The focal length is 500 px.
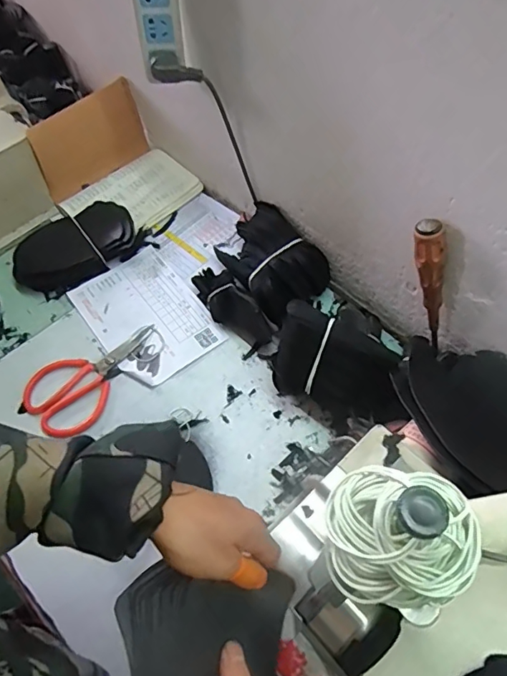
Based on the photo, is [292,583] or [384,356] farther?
[384,356]

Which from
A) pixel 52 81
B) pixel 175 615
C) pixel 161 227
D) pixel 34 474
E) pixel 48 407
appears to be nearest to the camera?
pixel 34 474

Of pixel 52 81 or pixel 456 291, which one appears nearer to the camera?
pixel 456 291

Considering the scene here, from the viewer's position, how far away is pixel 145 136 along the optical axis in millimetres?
864

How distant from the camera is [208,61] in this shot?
61.2 cm

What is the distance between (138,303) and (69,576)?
35.4 centimetres

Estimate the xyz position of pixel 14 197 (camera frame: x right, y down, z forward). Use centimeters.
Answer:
(-36.4, -21.5, 76.9)

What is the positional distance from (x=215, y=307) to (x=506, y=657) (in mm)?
489

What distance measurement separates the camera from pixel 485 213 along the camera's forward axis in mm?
464

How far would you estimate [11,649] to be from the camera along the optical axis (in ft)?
1.136

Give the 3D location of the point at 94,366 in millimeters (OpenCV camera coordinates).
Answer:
(-211, 37, 673)

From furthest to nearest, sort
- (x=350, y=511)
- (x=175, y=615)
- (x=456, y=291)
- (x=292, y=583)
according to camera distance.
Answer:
1. (x=456, y=291)
2. (x=292, y=583)
3. (x=175, y=615)
4. (x=350, y=511)

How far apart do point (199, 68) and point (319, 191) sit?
0.705 ft

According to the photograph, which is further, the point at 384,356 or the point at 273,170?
the point at 273,170

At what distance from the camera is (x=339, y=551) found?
0.251m

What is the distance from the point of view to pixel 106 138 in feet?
2.685

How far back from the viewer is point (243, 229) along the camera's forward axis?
0.736 m

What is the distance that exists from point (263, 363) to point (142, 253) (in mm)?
264

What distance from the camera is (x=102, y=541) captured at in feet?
1.075

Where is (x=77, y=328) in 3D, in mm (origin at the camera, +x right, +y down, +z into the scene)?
(-247, -14, 710)

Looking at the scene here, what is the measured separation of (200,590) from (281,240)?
17.92 inches

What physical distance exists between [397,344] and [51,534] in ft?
1.679

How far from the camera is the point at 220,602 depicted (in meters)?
0.372
